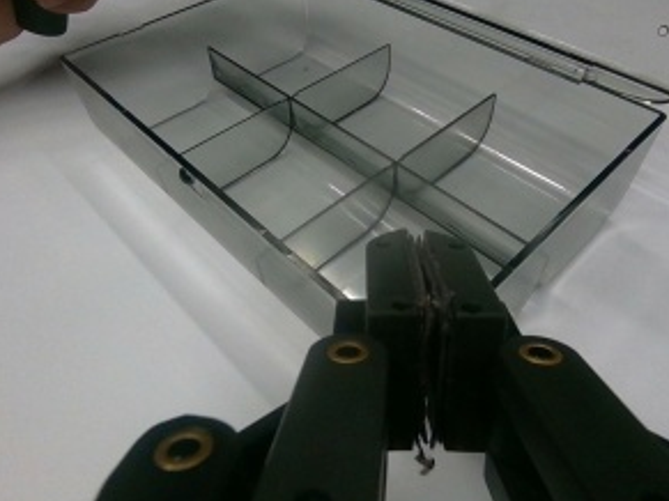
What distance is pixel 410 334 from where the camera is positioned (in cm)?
7.7

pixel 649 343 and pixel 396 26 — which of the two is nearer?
pixel 649 343

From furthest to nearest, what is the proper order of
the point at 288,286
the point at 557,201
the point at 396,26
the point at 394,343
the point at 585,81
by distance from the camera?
the point at 396,26, the point at 557,201, the point at 585,81, the point at 288,286, the point at 394,343

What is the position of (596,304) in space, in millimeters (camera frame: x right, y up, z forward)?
(88, -18, 162)

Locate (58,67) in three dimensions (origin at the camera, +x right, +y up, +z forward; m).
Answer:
(-0.151, 0.101, 0.284)

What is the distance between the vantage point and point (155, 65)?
0.22 meters

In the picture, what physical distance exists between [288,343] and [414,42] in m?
0.14

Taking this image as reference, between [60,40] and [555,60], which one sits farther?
[60,40]

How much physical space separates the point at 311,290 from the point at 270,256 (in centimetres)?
1.7

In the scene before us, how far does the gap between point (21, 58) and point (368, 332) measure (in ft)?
1.00

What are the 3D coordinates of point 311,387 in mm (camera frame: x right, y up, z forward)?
(-3, -18, 65)

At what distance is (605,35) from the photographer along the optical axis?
0.27 meters

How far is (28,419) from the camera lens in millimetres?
152

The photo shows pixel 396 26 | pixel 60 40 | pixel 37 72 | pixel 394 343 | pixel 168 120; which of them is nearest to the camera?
pixel 394 343

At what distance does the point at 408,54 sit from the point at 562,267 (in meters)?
0.12

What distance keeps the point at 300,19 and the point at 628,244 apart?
0.621 feet

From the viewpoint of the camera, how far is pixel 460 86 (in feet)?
0.68

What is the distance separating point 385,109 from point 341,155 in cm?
4.7

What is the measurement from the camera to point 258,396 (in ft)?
0.49

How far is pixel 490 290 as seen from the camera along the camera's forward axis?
0.261 ft

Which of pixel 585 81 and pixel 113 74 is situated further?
pixel 113 74

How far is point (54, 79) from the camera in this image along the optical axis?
0.28 meters

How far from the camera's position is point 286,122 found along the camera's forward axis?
210mm
